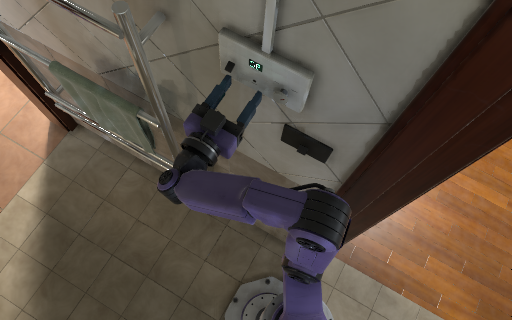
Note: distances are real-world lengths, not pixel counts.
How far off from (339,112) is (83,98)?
2.433 ft

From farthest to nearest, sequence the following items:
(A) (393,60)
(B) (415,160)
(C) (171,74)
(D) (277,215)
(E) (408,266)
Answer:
(E) (408,266)
(C) (171,74)
(B) (415,160)
(A) (393,60)
(D) (277,215)

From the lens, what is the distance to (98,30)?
0.960 metres

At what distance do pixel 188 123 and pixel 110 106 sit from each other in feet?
1.496

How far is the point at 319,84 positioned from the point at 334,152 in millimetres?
222

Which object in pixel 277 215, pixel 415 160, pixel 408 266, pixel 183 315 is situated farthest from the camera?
pixel 408 266

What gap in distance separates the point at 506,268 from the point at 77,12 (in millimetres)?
2106

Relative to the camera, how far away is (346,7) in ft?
1.657

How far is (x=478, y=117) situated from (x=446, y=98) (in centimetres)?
5.2

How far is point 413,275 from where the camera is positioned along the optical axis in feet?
6.130

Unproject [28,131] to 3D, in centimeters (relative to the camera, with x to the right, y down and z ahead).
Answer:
(-118.9, -14.9, 204.6)

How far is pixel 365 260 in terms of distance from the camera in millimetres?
1884

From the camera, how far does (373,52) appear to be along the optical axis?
54.7cm

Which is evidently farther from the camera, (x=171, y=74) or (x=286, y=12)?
(x=171, y=74)

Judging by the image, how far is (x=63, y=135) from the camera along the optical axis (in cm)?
204.7

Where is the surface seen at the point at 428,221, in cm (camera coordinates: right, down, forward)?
(86.7, 30.9, 196.8)

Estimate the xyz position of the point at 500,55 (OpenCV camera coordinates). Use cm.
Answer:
(26.3, -11.3, 42.2)

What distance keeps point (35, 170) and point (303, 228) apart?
1.902 metres

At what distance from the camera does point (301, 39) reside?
60.2 cm

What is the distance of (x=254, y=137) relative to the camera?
1.014 metres

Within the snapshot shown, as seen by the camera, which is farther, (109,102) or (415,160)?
(109,102)

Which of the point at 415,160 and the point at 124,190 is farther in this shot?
the point at 124,190

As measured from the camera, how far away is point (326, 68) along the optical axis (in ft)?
2.064
